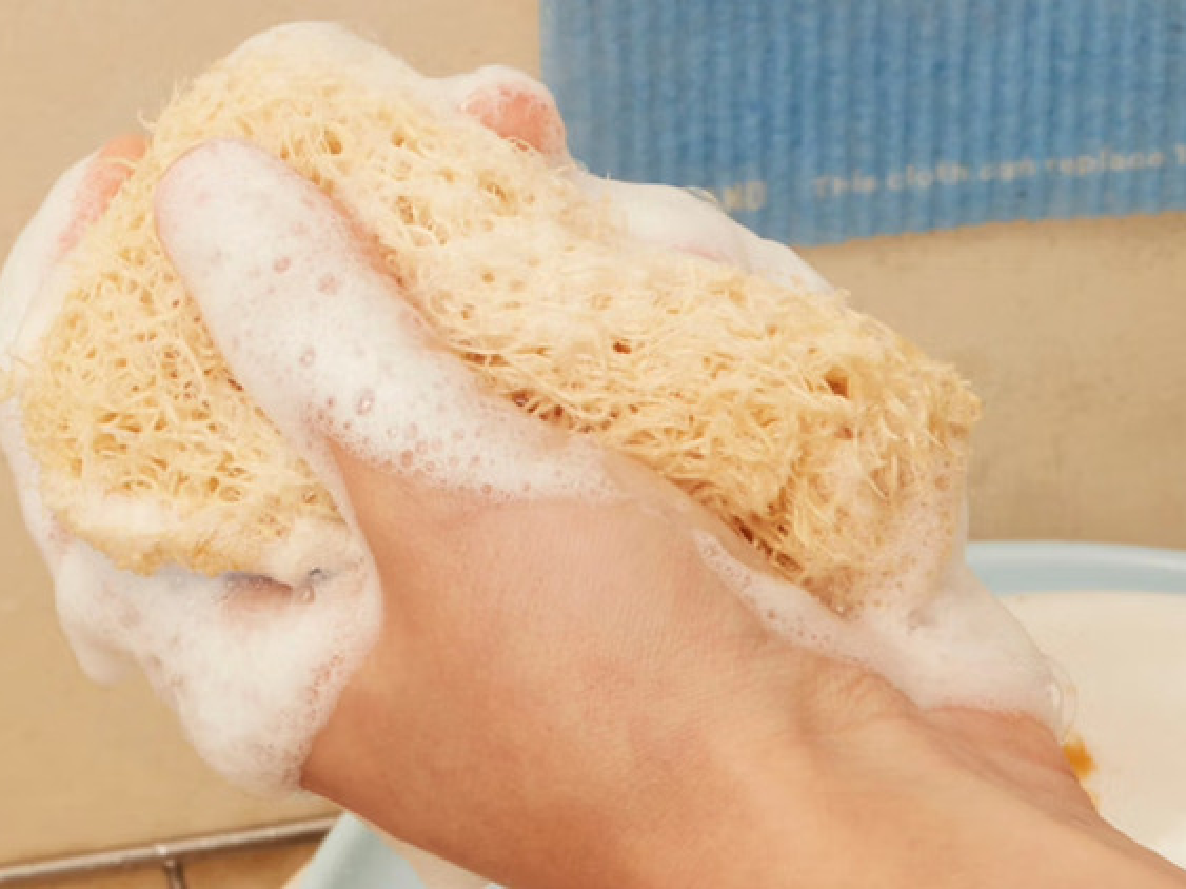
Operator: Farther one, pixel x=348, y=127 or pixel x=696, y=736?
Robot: pixel x=348, y=127
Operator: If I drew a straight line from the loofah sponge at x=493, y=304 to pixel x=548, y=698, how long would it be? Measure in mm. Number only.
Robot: 61
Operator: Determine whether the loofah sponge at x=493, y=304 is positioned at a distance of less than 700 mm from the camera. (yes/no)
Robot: yes
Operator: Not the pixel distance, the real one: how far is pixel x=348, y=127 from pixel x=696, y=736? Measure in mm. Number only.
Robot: 112
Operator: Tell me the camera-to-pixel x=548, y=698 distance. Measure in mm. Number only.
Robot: 316
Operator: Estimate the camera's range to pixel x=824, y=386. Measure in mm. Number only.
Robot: 347
